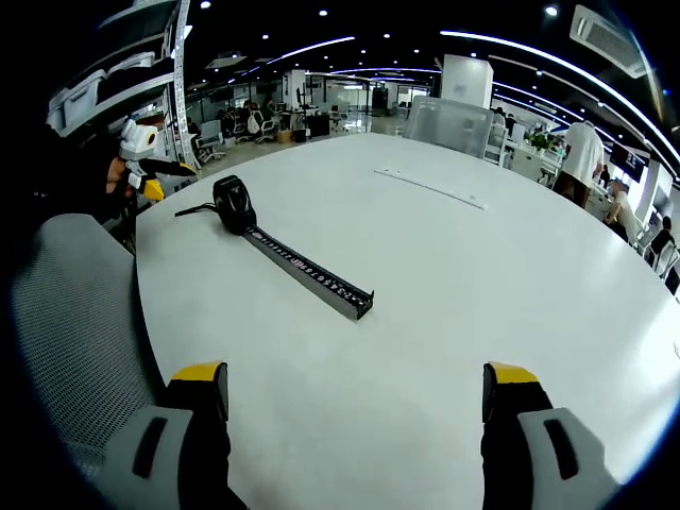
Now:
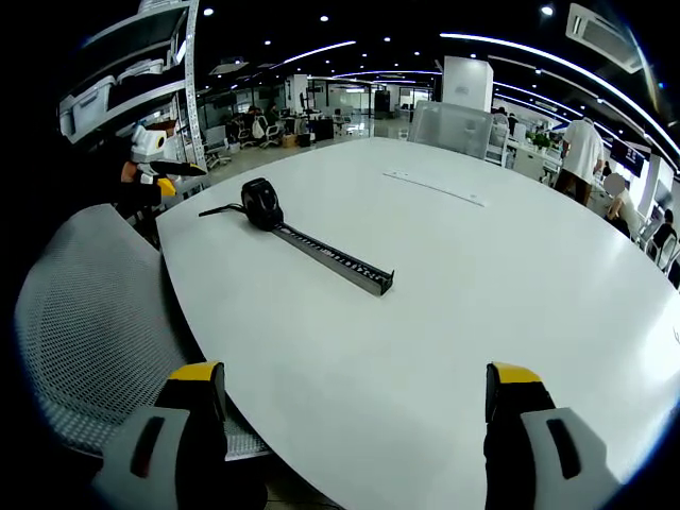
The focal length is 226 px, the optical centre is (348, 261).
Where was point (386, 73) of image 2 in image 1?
[384, 71]
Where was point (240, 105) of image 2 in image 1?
[237, 100]
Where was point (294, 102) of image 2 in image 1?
[291, 97]
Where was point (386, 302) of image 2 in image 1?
[363, 327]
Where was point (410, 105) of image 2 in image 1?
[408, 103]
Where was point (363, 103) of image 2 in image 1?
[361, 100]
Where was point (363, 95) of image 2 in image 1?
[361, 91]
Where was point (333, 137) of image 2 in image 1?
[328, 133]
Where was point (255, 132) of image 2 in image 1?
[250, 127]
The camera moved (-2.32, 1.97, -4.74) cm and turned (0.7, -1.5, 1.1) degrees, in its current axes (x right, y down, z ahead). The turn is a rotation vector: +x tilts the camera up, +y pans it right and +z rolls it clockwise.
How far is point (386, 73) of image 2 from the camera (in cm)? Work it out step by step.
Match in image 1: (384, 71)
Lens distortion: too large to triangulate
Depth ~ 497.2 cm
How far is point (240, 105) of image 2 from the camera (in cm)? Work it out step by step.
Match in image 1: (237, 100)
Lens distortion: too large to triangulate
Depth ~ 468.3 cm
